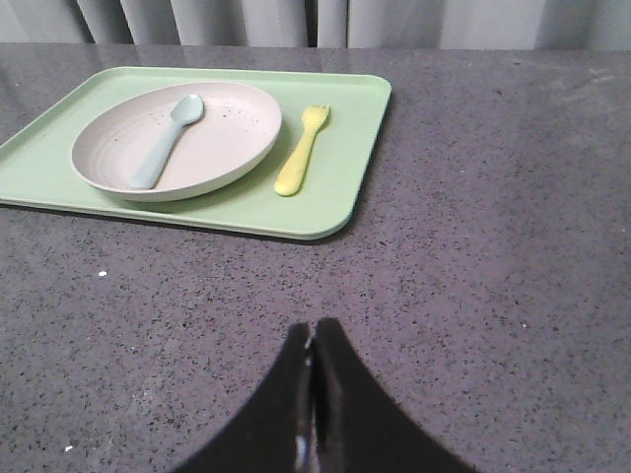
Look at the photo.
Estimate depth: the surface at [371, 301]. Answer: 32.4 centimeters
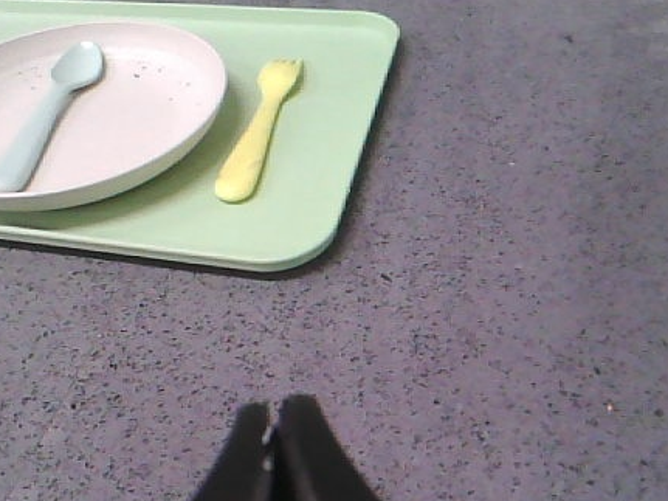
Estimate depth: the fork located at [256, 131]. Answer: 45.0 centimeters
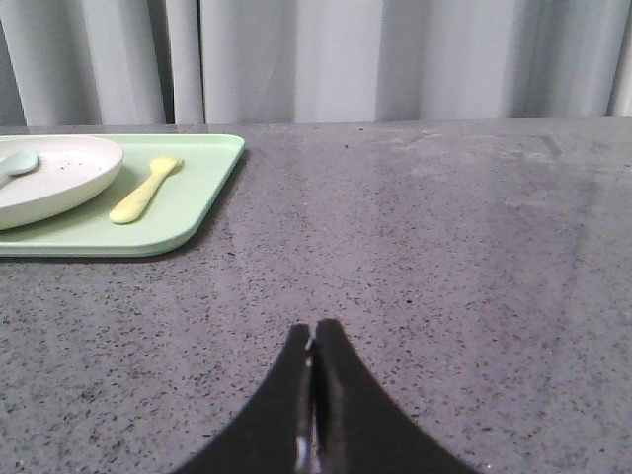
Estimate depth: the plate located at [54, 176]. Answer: 46.4 centimeters
